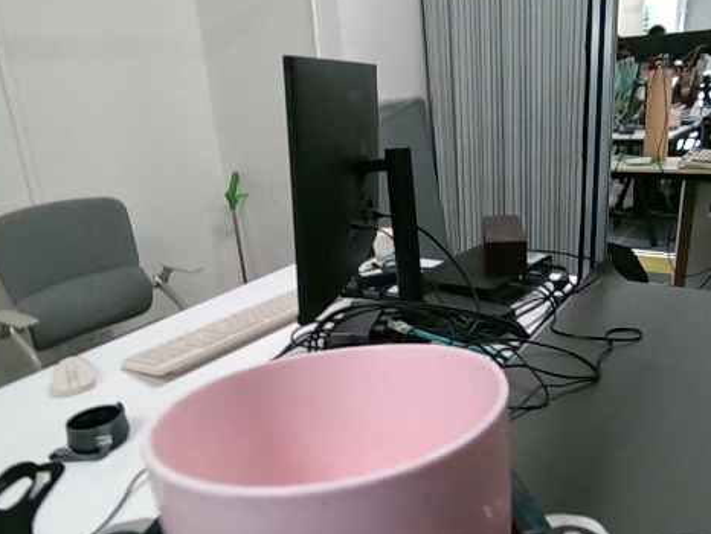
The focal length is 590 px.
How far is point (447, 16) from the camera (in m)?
2.451
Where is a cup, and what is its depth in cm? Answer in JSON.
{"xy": [331, 485], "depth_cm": 8.9}
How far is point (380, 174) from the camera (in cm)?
104.0
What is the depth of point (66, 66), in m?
2.026
